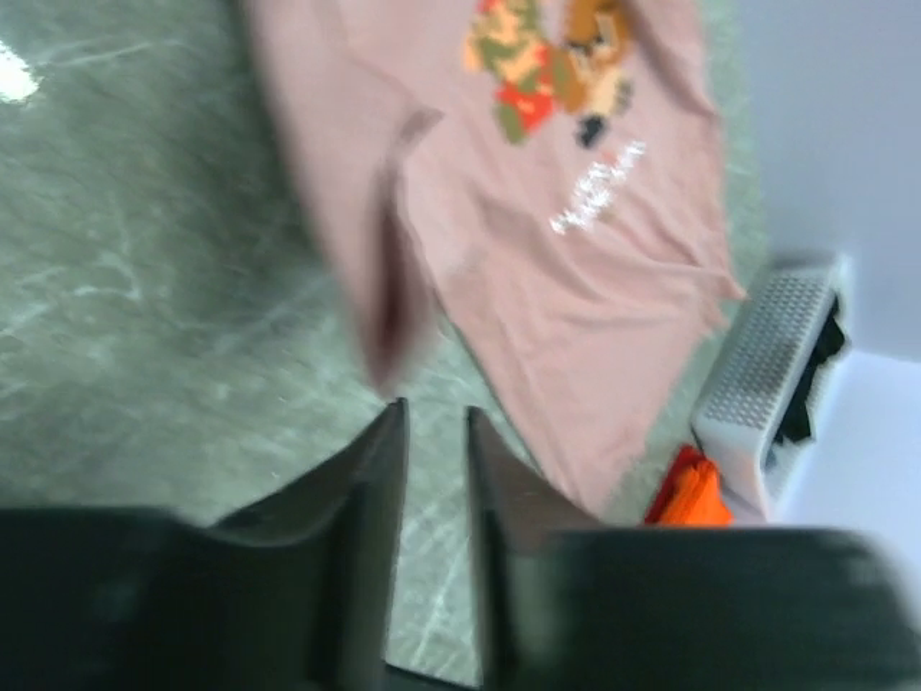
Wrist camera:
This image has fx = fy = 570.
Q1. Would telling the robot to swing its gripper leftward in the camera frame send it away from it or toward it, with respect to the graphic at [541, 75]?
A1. away from it

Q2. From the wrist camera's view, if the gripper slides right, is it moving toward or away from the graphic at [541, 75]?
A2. toward

